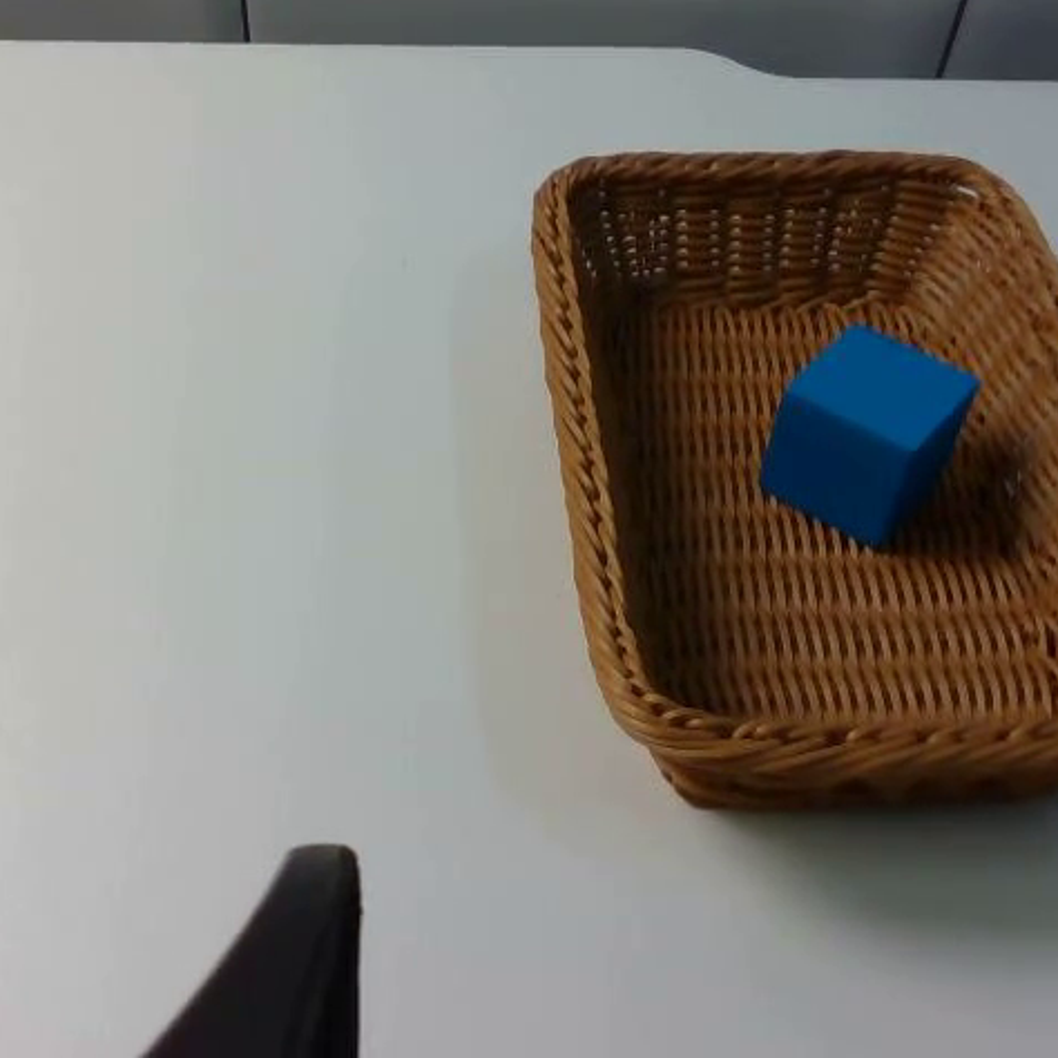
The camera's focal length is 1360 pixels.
For someone looking through this camera's viewfinder, is the basket located at 791,666 on their right or left?
right

Suppose I mirror this picture across its vertical axis. Would the basket located at 791,666 then appear on the right or left?
left

